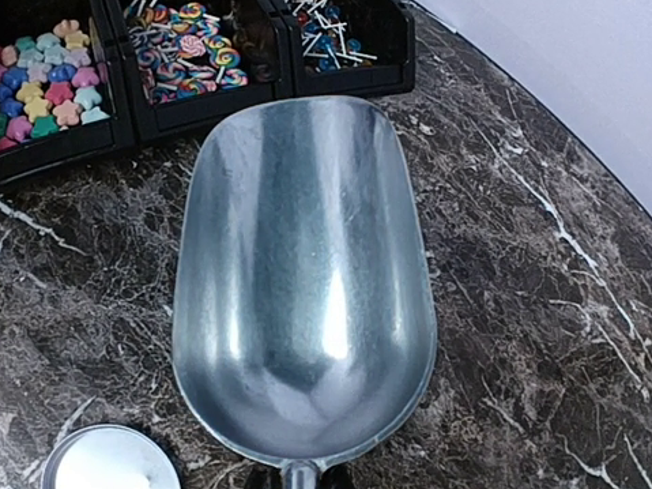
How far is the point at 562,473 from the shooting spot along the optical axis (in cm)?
32.2

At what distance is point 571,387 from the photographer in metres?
0.357

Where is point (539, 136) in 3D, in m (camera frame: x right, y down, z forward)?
(0.237, -0.118, 0.470)

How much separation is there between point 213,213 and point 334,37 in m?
0.353

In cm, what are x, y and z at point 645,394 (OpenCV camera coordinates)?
(32.6, 15.0, 38.1)

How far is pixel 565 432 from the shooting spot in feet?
1.109

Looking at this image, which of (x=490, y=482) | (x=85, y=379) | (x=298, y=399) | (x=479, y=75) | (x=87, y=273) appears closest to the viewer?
(x=298, y=399)

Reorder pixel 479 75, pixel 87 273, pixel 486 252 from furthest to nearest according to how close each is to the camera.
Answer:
pixel 479 75 > pixel 486 252 > pixel 87 273

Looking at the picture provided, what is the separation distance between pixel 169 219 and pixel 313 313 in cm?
23.0

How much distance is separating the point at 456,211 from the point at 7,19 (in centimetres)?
42.3

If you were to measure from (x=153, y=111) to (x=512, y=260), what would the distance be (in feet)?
1.033

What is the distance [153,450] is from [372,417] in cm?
20.9

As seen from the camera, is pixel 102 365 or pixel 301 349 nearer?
pixel 301 349

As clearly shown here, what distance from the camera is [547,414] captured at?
340mm

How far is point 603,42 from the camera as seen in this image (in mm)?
424

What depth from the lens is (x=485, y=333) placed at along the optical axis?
35.2cm

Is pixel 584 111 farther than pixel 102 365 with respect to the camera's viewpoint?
Yes

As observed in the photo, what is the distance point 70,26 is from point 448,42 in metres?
0.397

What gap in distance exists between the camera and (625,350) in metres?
0.393

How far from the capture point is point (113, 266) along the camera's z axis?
289 mm

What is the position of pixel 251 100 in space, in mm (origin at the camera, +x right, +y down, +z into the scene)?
(-54, -106, 329)

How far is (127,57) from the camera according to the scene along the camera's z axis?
26.7cm

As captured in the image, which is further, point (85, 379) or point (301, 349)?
point (85, 379)
